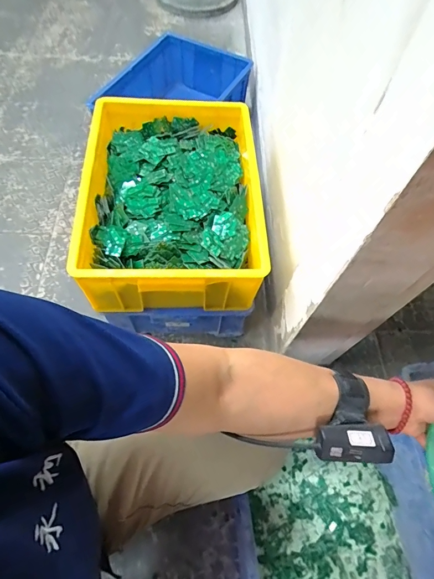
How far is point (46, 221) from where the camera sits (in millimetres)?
1046

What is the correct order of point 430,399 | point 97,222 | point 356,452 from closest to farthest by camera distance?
point 356,452, point 430,399, point 97,222

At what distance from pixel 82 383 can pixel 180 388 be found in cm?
9.0

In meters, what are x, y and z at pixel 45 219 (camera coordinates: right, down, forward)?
(-0.522, -0.213, 1.048)

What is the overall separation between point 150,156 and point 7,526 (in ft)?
2.417

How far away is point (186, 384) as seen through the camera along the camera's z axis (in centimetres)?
29.1

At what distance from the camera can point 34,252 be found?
100.6 cm

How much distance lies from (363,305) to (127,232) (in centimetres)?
44.3

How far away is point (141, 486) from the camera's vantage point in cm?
40.6

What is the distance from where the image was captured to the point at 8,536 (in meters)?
0.181

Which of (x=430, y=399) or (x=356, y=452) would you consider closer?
(x=356, y=452)

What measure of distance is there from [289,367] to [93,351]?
0.704ft

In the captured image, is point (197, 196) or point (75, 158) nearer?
point (197, 196)

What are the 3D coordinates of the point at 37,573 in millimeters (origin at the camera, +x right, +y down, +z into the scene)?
(-103, 163, 197)

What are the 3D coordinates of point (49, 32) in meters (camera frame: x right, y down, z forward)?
(-0.827, -1.267, 1.699)

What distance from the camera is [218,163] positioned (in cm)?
77.0

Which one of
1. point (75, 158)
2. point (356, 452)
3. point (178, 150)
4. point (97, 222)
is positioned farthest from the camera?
point (75, 158)

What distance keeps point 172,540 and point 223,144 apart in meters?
0.850

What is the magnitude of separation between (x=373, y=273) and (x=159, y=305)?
17.10 inches

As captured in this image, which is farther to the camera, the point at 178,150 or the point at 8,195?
the point at 8,195

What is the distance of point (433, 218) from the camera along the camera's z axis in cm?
32.6

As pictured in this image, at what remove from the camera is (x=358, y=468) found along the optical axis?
0.757m

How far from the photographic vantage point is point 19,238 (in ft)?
3.326
